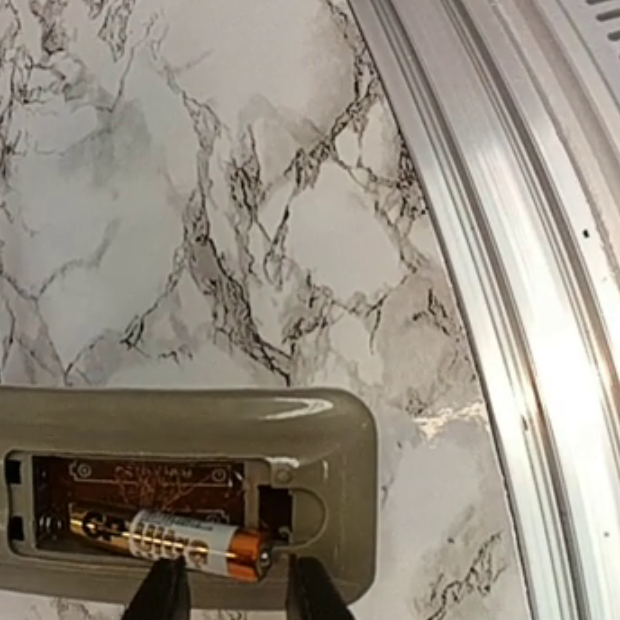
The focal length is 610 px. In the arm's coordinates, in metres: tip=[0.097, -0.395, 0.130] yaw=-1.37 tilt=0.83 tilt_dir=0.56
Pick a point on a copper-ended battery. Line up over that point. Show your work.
Copper-ended battery: pixel (213, 548)
Going straight down, the gripper lands at: (265, 572)
Gap right in the picture ≈ -0.010 m
Gap up in the picture ≈ 0.005 m
Picture right, in the arm's axes = (cos(yaw), sin(yaw)) = (cos(-1.37), sin(-1.37)) = (0.199, -0.980)
Picture up, in the arm's axes = (-sin(yaw), cos(yaw)) = (0.980, 0.199)
Move = gap right × picture right + gap up × picture up = -0.010 × (0.199, -0.980) + 0.005 × (0.980, 0.199) = (0.003, 0.011) m
Target = tip + move = (0.097, -0.395) + (0.003, 0.011) = (0.100, -0.384) m
Distance to move = √(0.003² + 0.011²) = 0.011 m
Lined up before moving (within 0.02 m)? 0.011 < 0.02, so yes
